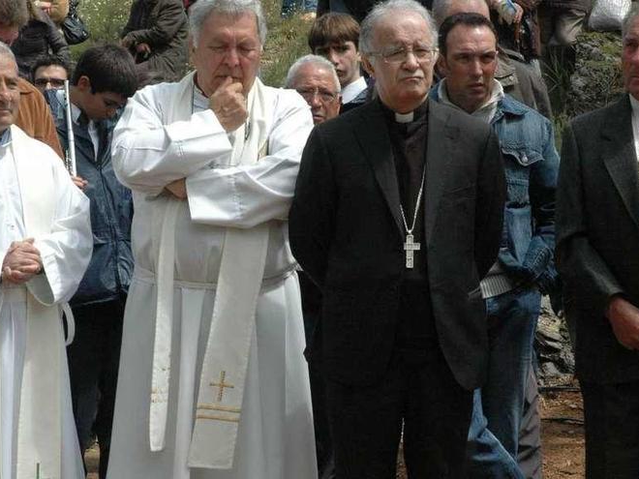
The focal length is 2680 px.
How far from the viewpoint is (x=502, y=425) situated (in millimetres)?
12178

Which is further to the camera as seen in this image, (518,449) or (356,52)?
(356,52)

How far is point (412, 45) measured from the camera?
10.4 meters

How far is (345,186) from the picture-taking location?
10.4 metres

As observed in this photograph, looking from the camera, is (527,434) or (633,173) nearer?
(633,173)

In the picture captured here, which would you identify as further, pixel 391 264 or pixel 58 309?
pixel 58 309

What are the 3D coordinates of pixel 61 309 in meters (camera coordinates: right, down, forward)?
(-1.20, 0.33, 12.52)

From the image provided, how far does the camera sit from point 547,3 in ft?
76.0

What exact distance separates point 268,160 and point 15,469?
212 centimetres

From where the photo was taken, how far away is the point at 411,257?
1024cm

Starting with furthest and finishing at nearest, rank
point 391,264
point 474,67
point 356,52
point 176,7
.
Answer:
1. point 176,7
2. point 356,52
3. point 474,67
4. point 391,264

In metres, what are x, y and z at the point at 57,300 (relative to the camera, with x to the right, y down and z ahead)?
(-1.18, 0.27, 12.06)

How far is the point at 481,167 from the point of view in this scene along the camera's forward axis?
34.7ft

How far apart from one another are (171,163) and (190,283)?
0.77m

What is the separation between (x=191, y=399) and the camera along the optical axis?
11.4 m

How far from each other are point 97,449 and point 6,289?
5145mm

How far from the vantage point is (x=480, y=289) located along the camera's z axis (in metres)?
10.7

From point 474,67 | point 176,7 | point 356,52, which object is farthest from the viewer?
point 176,7

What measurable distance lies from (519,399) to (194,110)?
2054mm

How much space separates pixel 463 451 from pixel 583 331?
86cm

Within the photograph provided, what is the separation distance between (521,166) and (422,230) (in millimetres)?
2001

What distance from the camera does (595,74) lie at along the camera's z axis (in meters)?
22.2

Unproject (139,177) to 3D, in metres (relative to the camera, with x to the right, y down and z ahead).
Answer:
(-0.73, -0.25, 10.95)
